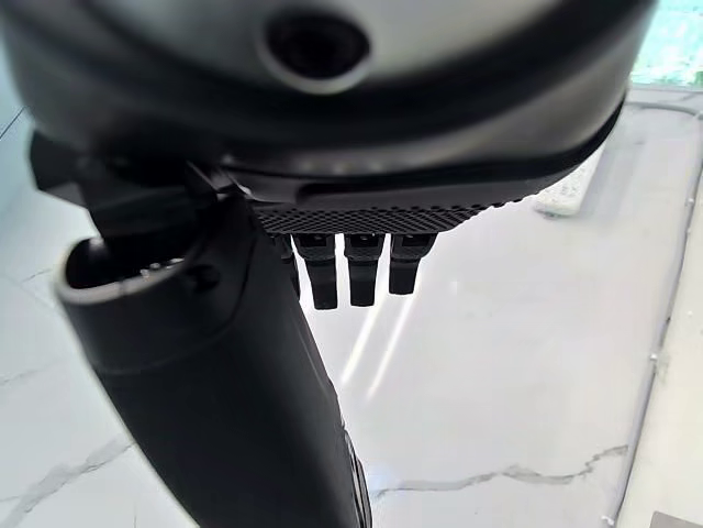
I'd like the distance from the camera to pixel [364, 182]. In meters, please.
0.064 m
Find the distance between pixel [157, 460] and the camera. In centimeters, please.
5.3 cm
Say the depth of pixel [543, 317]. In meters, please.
0.457 m
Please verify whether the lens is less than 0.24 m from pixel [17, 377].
nope
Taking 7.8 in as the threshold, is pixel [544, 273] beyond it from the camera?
yep
